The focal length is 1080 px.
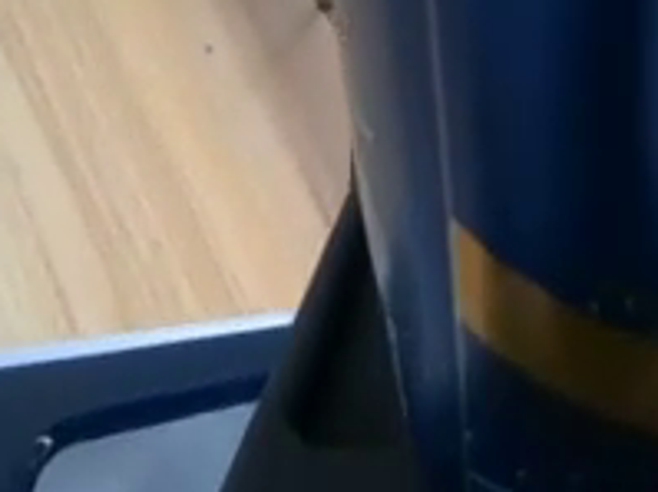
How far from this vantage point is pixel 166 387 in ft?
0.549

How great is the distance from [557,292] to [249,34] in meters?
0.387

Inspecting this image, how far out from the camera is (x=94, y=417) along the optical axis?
0.155m

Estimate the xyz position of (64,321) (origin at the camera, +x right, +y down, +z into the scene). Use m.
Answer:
(-0.059, 0.017, 0.261)

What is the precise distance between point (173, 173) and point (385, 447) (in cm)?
25.8

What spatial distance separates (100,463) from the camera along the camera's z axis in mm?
153

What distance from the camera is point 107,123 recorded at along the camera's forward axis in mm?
317

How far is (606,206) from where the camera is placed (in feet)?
0.166

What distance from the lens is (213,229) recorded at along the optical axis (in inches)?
13.10

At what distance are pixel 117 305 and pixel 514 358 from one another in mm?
229

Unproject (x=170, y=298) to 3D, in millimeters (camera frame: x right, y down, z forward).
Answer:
(-41, 14, 298)

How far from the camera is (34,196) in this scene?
276mm

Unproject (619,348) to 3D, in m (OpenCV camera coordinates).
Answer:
(0.015, 0.005, 0.055)

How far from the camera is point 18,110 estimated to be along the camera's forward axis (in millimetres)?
287

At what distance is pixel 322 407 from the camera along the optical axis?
8.8 cm
